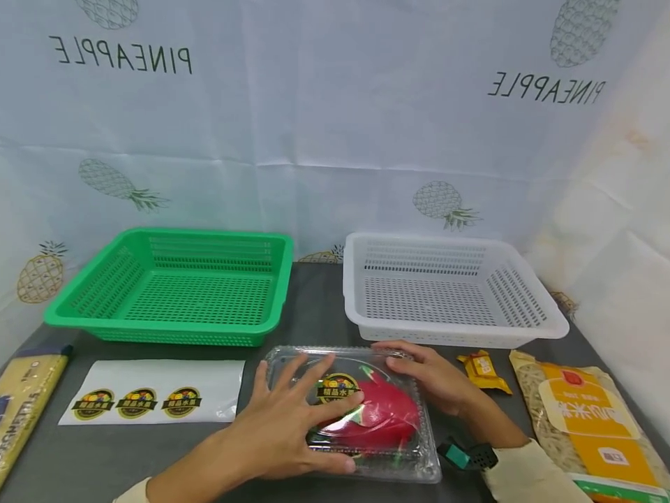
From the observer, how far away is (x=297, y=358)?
415 mm

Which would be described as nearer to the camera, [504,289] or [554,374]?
[554,374]

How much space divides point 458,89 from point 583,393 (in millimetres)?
544

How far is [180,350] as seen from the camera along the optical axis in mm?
536

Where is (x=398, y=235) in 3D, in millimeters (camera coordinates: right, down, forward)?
(135, -39, 692)

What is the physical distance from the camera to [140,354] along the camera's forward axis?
0.526m

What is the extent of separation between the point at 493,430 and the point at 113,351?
56.7cm

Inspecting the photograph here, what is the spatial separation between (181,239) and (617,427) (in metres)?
0.802

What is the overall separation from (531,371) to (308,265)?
467 mm

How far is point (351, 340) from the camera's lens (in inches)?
22.68

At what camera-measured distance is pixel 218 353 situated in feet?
1.777

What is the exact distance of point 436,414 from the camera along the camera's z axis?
437 millimetres

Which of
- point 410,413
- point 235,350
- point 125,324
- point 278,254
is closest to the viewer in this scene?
point 410,413

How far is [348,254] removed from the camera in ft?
2.023

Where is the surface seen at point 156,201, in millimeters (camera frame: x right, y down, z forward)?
(-349, -108, 617)

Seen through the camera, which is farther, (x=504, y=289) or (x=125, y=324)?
(x=504, y=289)

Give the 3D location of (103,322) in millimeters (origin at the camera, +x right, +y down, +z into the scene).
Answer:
(-357, 122, 484)

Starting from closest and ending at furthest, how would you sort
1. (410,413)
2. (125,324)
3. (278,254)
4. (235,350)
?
(410,413)
(125,324)
(235,350)
(278,254)

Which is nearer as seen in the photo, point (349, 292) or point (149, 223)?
point (349, 292)

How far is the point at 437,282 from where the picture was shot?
2.343 feet

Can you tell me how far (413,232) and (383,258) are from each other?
0.089 m

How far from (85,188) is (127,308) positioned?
270 millimetres

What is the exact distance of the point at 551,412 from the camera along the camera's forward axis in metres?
0.472
